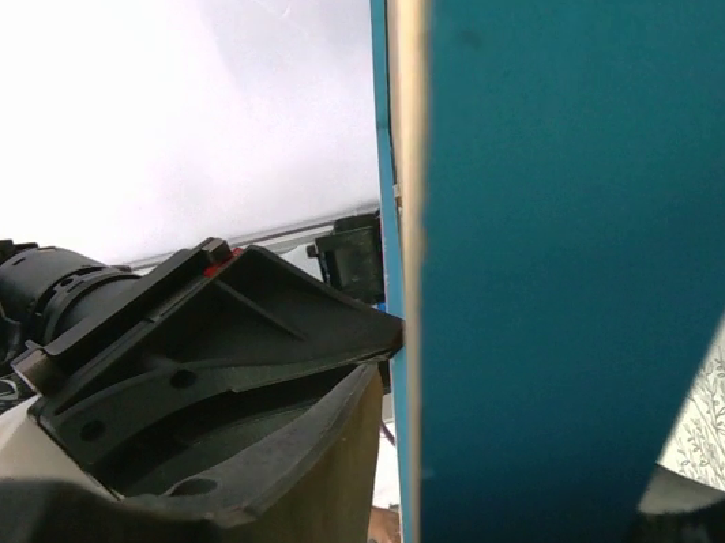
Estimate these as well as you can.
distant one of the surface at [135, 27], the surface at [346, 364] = The surface at [135, 27]
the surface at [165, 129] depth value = 0.831 meters
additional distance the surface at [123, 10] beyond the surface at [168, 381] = 0.485 meters
